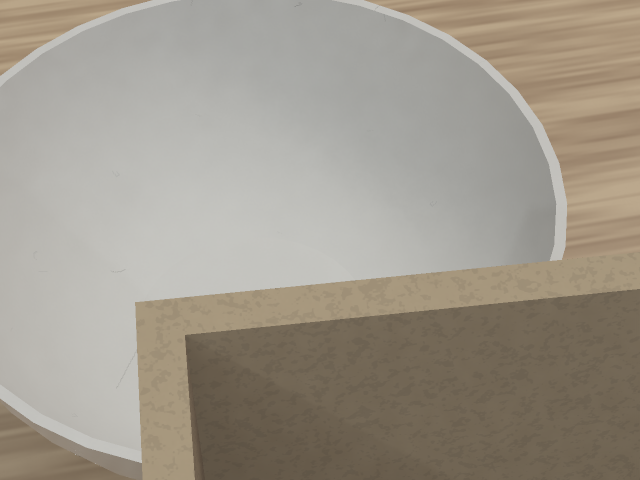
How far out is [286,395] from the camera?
260 millimetres

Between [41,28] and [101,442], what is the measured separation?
9.49 inches

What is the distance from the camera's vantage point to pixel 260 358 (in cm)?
25.0

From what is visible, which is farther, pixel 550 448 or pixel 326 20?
pixel 326 20

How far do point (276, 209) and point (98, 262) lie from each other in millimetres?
61

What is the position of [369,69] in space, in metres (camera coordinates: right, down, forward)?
(0.016, -0.054, 0.467)

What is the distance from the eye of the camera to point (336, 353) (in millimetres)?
252

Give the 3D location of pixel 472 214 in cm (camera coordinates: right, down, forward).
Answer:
(4.7, -0.8, 44.7)

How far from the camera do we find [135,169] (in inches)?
18.64

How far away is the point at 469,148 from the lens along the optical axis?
45.0 cm

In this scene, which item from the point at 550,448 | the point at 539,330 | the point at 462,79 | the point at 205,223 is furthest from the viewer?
the point at 205,223

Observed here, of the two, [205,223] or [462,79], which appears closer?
[462,79]

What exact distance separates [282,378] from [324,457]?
28 mm

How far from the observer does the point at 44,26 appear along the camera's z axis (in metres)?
0.55

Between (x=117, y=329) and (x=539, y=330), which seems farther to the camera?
(x=117, y=329)

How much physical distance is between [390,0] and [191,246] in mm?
144

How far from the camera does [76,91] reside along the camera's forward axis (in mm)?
458

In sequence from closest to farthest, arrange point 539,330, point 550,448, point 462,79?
point 539,330 → point 550,448 → point 462,79

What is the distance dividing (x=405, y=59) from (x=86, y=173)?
107mm

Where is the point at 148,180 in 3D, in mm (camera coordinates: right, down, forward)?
(-56, -19, 475)

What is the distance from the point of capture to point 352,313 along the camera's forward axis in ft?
0.81

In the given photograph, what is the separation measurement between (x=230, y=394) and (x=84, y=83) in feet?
0.73

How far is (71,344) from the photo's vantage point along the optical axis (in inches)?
17.26
